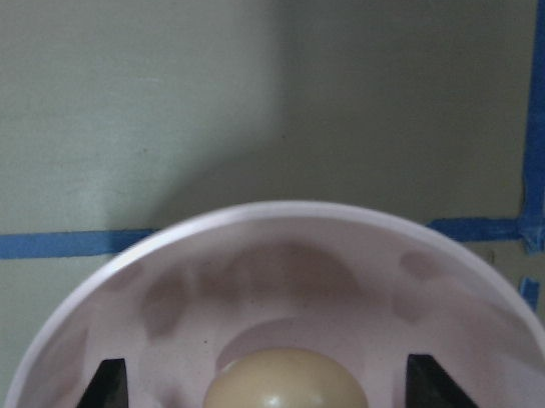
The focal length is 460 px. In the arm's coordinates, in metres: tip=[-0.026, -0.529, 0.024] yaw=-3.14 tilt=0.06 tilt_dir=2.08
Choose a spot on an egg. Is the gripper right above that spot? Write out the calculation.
Egg: pixel (277, 394)
Going straight down, the gripper lands at: (263, 370)
Offset right in the image ≈ 0.004 m
Offset up in the image ≈ -0.005 m
Image right, in the arm's axes = (cos(yaw), sin(yaw)) = (cos(-3.14), sin(-3.14)) = (-1.000, -0.002)
Image up, in the arm's axes = (-sin(yaw), cos(yaw)) = (0.002, -1.000)
Move = offset right × image right + offset up × image up = 0.004 × (-1.000, -0.002) + (-0.005) × (0.002, -1.000) = (-0.004, 0.005) m
New position = tip + move = (-0.026, -0.529) + (-0.004, 0.005) = (-0.030, -0.524) m
Length of the move = √((-0.004)² + 0.005²) = 0.006 m
Lined up (within 0.02 m)? 0.006 < 0.02, so yes
